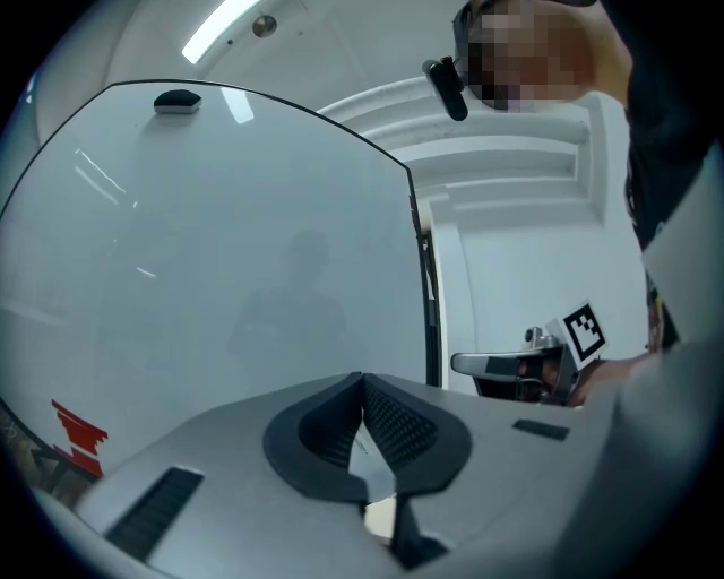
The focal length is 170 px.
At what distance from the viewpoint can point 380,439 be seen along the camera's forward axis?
0.080 metres

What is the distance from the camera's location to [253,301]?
0.211m

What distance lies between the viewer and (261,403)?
0.065m

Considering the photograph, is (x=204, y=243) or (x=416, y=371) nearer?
(x=204, y=243)

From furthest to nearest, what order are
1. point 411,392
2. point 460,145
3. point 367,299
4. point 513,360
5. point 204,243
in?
point 460,145
point 367,299
point 204,243
point 513,360
point 411,392

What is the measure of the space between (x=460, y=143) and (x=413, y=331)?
3.259 ft

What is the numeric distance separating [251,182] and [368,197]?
0.846ft

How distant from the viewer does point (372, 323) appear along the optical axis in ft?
1.010

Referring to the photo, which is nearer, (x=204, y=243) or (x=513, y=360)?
(x=513, y=360)

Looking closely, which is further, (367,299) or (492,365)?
(367,299)

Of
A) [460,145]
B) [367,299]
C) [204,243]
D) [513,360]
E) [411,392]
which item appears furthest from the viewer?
[460,145]

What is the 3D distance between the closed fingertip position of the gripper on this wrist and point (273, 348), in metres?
0.164

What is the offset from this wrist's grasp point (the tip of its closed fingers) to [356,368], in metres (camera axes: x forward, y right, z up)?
(0.160, -0.014, -0.079)

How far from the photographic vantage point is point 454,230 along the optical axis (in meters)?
0.713

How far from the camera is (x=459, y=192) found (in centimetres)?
78.9

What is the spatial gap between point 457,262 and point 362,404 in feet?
2.393

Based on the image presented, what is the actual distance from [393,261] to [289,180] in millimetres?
273

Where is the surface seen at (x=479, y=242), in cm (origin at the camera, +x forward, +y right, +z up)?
(68.5, 55.0, 21.4)

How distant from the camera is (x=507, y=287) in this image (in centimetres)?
58.8

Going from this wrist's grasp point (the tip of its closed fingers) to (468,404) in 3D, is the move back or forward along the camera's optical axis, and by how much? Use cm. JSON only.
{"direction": "back", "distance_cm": 4.9}

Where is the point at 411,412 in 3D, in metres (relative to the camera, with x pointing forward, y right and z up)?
(0.063, 0.022, -0.054)

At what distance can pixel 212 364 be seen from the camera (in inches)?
6.43

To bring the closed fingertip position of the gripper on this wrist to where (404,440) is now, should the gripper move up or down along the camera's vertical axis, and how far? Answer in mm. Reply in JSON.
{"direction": "down", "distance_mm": 18}

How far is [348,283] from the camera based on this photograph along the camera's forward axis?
30.1 cm

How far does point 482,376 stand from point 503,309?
0.611 meters

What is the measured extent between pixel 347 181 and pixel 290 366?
1.301 ft

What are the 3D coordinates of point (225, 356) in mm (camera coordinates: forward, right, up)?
(175, -171, -87)
